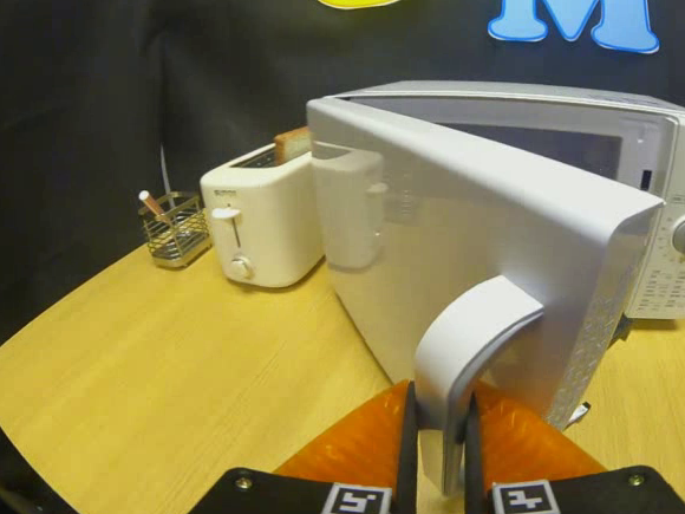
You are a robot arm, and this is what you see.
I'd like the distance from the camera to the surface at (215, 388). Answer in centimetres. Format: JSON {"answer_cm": 34.6}
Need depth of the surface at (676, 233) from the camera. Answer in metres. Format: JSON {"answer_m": 0.235}
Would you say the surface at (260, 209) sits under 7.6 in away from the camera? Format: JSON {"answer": false}
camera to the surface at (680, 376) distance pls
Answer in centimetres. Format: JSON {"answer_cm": 23.6}
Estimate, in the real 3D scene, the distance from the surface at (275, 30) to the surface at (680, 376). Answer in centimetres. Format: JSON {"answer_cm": 97.4}
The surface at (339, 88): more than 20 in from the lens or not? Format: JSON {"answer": true}
